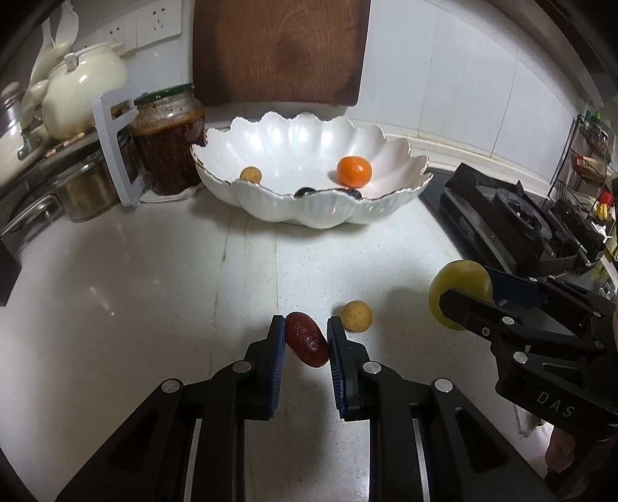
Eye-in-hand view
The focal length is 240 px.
Query: Which way, up or down in the image, would the white scalloped bowl located at 309,216 have to slide to end up at the small tan round fruit located at 356,316?
Result: Down
Query: which direction in depth does the white scalloped bowl located at 309,216 travel to get to the dark red date: farther from the camera or closer to it?
Result: Closer
Query: Compared with 3 centimeters, is the dark red date narrower? Write 1 for yes and 0 for no.
Result: 1
Query: Looking at the picture, is the dark red date down or up from the white scalloped bowl located at 309,216? Just say which.
Result: Down
